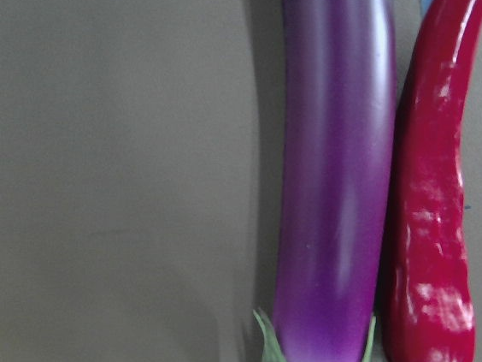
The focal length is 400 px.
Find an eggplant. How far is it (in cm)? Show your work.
Position in the image: (333, 186)
Endpoints: (283, 175), (388, 183)
Apparent size = sqrt((388 - 283)**2 + (183 - 175)**2) = 105 px
Real size ~ 3.9 cm
Depth = focal length * real size / apparent size = 400 * 3.9 / 105 = 14.9 cm
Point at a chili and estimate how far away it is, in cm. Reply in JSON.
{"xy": [431, 231], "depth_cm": 14.7}
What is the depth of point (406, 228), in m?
0.148
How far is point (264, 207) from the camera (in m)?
0.173
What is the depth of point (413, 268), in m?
0.145
